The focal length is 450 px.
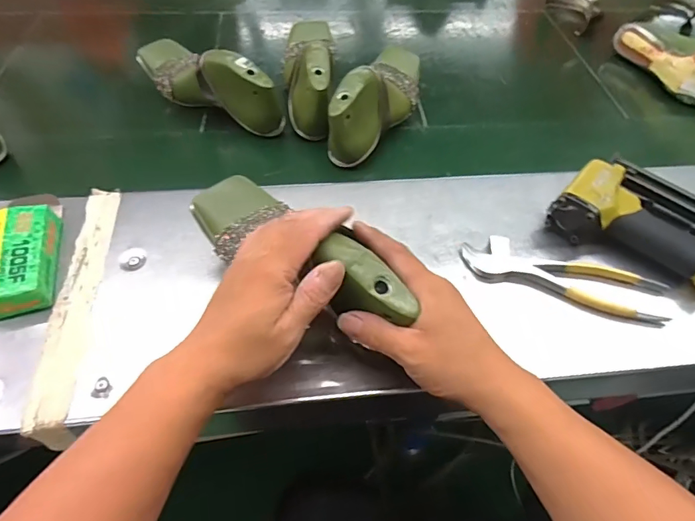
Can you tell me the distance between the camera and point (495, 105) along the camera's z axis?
27.11 inches

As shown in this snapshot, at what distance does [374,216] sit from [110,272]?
0.26 m

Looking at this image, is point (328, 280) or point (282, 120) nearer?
point (328, 280)

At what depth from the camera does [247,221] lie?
402 mm

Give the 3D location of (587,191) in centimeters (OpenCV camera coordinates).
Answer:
(24.2, -7.0, 44.5)

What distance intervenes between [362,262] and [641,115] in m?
0.73

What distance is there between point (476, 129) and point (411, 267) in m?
0.41

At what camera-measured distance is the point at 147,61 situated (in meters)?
0.63

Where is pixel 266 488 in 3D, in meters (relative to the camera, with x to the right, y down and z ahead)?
(-0.103, 0.292, 0.583)

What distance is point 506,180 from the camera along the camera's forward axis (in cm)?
52.4

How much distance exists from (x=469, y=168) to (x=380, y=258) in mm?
394

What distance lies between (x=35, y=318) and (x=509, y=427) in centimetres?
41.7

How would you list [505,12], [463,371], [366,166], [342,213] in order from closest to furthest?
[463,371]
[342,213]
[366,166]
[505,12]

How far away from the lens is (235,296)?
0.31 metres

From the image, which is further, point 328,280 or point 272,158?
point 272,158

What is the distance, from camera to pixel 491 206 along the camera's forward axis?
49.1 cm

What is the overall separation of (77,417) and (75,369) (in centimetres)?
4.2

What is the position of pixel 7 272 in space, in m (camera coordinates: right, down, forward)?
(-0.286, 0.010, 0.392)

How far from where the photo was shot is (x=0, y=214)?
42.8cm

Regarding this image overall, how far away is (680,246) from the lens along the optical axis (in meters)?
0.43

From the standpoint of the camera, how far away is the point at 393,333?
321 millimetres

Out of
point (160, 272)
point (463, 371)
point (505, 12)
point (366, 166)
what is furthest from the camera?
point (505, 12)
